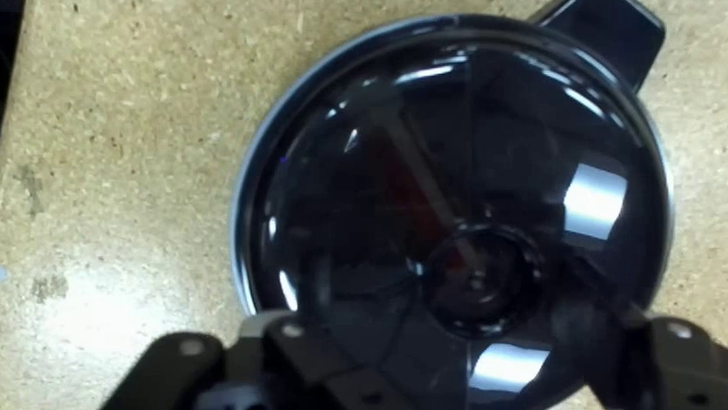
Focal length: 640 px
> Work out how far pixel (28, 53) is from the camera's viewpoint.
21.6 cm
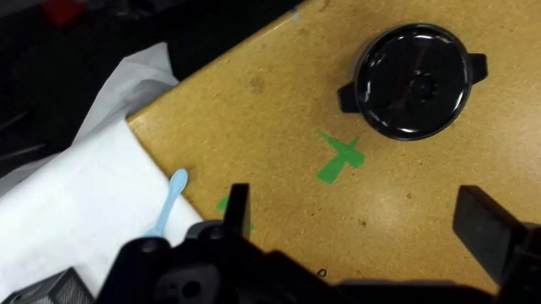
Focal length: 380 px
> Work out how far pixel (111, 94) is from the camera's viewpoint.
119.7 cm
